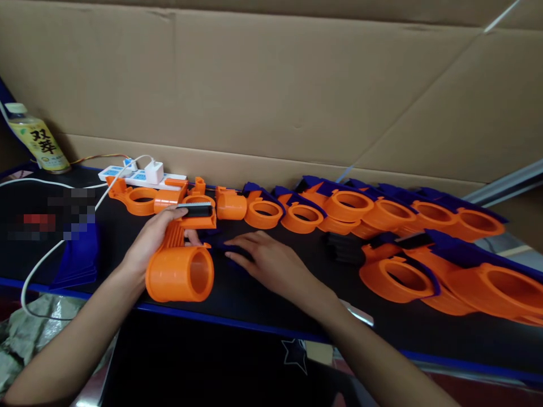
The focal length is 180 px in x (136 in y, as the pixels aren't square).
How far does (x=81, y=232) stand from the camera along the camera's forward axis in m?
0.244

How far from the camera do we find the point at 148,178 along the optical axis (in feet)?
1.206

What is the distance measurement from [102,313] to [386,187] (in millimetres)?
625

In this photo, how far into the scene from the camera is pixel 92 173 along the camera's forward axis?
0.369 metres

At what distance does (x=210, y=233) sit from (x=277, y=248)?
0.146 meters

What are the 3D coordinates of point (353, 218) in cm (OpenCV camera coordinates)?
(16.1, 4.1, 47.7)

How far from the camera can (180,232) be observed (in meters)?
0.242

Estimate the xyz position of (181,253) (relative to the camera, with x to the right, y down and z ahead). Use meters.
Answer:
(-0.096, 0.075, 0.183)

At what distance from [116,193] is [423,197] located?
710 mm

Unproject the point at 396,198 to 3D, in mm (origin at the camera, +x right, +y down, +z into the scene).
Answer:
(252, -15, 520)

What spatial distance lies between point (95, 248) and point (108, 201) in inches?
6.51

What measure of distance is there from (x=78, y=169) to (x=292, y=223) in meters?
0.603

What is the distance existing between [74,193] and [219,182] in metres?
0.387

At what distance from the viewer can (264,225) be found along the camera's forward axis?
0.425 meters

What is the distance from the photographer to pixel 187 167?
450mm

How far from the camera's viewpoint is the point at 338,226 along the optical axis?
0.486 meters

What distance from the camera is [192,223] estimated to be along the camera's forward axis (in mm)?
240

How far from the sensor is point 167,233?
21.0 cm
